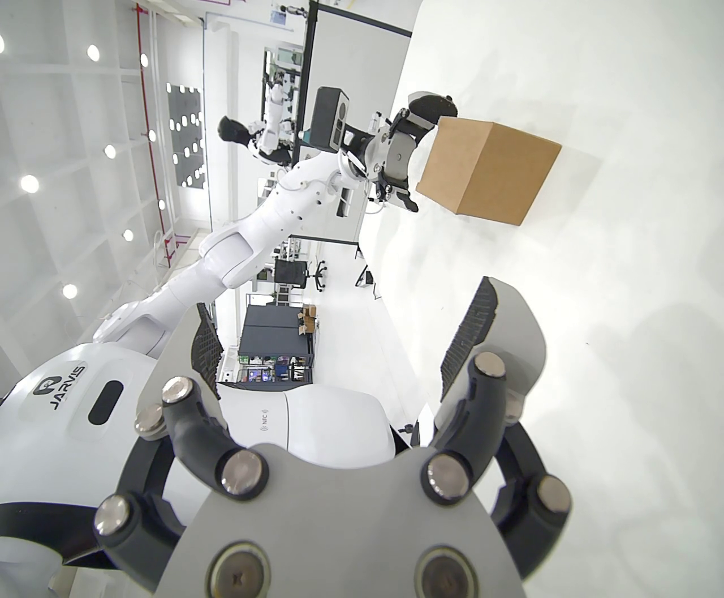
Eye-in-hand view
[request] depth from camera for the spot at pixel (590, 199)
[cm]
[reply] 21.0
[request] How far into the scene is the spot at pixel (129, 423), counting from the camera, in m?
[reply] 0.368
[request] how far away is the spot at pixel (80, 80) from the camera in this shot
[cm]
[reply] 342.3
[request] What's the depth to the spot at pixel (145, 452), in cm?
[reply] 6.8
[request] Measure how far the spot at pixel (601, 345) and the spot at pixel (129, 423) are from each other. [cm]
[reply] 54.9
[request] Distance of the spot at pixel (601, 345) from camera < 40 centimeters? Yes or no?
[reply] yes
